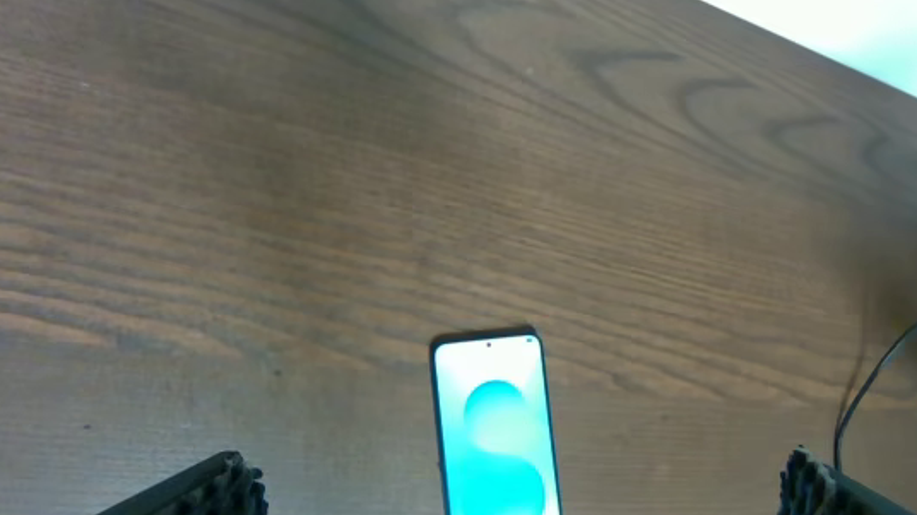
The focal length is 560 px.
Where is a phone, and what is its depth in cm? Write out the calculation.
Location: (493, 414)
Edge pixels: (442, 469), (555, 456)
Apparent span = √((555 − 442)² + (469 − 456)²) = 114 px
Physical span ≈ 7.5 cm
Distance from the camera = focal length × physical span ÷ apparent span = 560 × 7.5 ÷ 114 = 36.8 cm
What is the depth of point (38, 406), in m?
0.265
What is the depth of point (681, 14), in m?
0.481
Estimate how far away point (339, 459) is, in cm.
31.8
